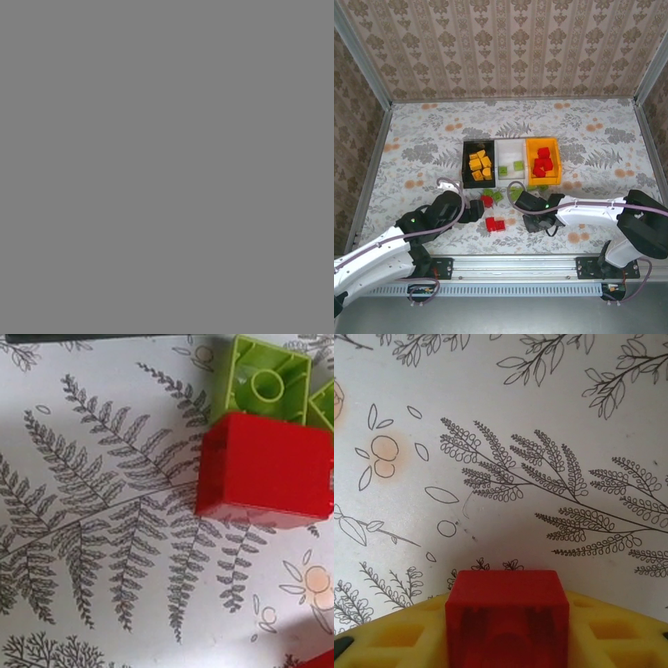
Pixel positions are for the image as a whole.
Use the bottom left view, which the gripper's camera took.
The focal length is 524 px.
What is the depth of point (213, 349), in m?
0.216
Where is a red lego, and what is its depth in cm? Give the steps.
Position in the image: (267, 470)
Opposite edges: (200, 461), (332, 480)
Size in the image = sqrt((332 - 200)^2 + (480 - 461)^2) = 133 px
Actual size ≈ 4.7 cm
Depth = focal length * actual size / size in the image = 524 * 4.7 / 133 = 18.5 cm
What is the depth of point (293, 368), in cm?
20.4
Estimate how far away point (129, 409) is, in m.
0.198
